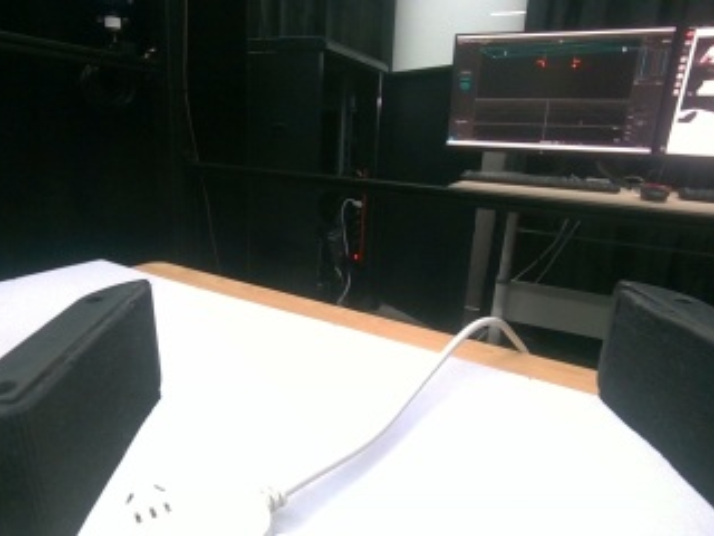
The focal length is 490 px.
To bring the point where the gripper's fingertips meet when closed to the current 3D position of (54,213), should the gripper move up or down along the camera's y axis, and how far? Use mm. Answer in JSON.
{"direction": "up", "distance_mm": 147}

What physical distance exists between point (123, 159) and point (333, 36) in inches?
49.29

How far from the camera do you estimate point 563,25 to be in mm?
2059

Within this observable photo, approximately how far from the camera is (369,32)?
7.597ft

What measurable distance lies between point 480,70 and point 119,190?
1.197 metres

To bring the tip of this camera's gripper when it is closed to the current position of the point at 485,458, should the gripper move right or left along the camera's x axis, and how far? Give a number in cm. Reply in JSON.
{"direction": "right", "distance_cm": 8.3}

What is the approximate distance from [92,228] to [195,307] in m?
0.916

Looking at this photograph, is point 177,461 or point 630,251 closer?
point 177,461

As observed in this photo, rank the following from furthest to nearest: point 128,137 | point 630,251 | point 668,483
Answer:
point 630,251, point 128,137, point 668,483

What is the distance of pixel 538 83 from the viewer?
1562 mm

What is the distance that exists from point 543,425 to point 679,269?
1777 mm

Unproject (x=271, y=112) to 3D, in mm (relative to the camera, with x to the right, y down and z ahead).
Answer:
(-307, -551, 1699)

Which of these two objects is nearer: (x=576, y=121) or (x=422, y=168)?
(x=576, y=121)

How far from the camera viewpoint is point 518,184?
1498mm

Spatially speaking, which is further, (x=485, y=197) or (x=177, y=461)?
(x=485, y=197)

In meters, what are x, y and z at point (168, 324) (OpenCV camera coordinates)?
(-0.195, 0.059, 0.487)

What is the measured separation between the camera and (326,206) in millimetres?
2052

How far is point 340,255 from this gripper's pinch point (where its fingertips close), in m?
2.087

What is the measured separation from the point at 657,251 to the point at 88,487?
2106mm

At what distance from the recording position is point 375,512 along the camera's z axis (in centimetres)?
26.8

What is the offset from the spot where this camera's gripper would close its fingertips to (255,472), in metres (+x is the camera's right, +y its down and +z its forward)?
(-0.062, 0.114, 0.174)

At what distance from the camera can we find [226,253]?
1673 millimetres

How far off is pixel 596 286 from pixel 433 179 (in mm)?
784

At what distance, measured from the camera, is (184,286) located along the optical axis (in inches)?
23.84

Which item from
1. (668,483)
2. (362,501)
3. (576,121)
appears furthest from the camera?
(576,121)

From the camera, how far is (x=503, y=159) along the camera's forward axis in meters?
1.734

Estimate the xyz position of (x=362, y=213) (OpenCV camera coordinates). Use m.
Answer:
(0.022, -0.258, 2.292)
